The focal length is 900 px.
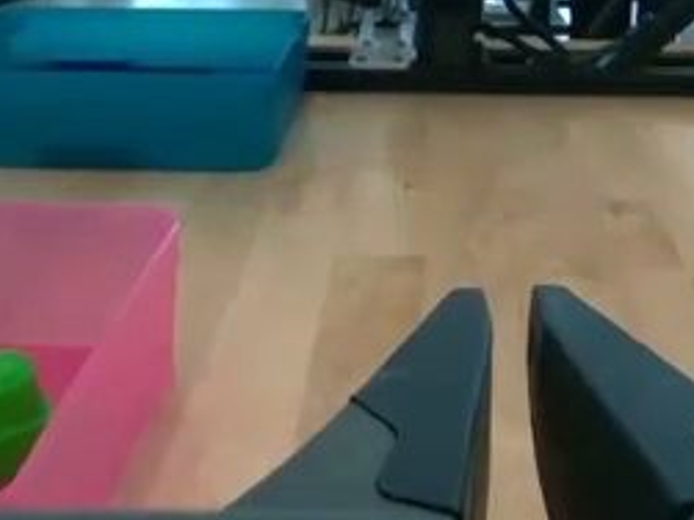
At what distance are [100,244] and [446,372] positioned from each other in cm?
34.2

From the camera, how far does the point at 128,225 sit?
0.40 meters

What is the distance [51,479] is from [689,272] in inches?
13.05

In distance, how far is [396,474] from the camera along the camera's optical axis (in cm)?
6.5

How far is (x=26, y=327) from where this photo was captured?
424mm

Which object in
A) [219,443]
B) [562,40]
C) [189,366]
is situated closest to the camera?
[219,443]

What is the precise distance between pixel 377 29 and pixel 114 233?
47.5cm

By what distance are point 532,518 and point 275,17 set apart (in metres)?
0.51

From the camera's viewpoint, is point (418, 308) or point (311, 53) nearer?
point (418, 308)

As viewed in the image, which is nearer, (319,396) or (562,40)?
(319,396)

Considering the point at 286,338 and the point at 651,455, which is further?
the point at 286,338

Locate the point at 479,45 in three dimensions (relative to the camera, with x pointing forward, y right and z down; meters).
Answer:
(0.733, 0.111, -0.179)

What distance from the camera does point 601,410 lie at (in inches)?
2.90

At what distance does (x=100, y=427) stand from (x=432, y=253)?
22.9cm

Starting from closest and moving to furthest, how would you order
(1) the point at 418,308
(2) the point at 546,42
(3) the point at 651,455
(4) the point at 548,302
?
(3) the point at 651,455 → (4) the point at 548,302 → (1) the point at 418,308 → (2) the point at 546,42

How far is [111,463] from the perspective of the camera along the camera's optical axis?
33.6 centimetres

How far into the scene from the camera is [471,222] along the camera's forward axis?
52.3cm

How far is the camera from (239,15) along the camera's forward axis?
2.356 ft

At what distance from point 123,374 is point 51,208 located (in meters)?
0.10

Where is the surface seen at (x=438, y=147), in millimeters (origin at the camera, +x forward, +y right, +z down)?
(628, 65, -79)

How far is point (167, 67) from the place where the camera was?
0.74 m

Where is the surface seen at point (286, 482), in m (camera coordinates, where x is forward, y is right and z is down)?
(0.065, -0.004, 0.016)

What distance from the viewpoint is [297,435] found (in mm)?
363
